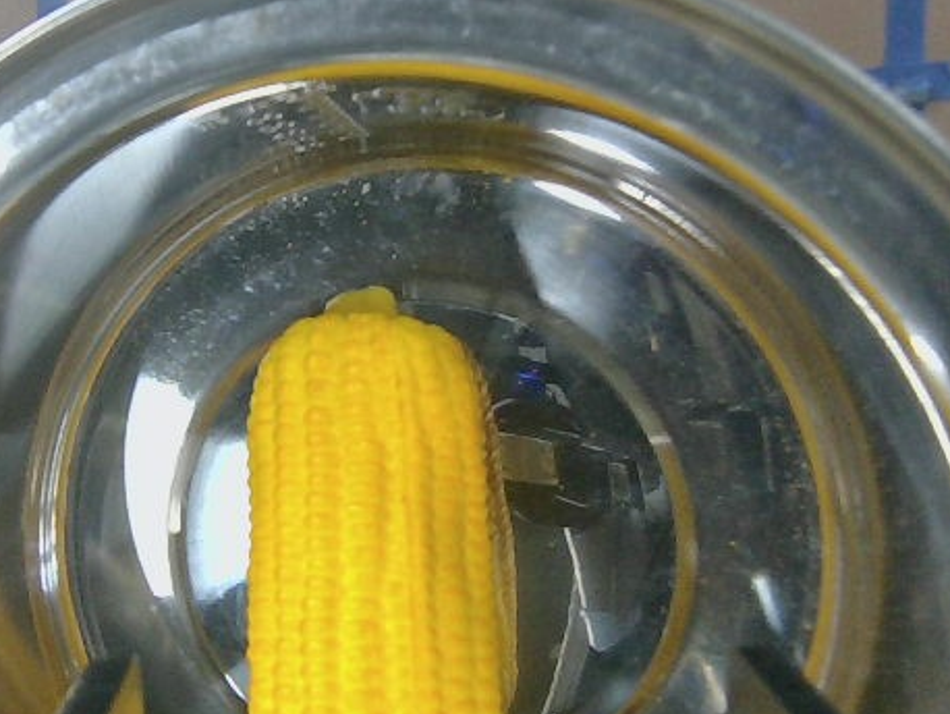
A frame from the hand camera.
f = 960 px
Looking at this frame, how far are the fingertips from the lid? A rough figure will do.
10cm
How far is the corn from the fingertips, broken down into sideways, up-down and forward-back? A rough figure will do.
Left by 1cm, then up by 1cm, then forward by 2cm
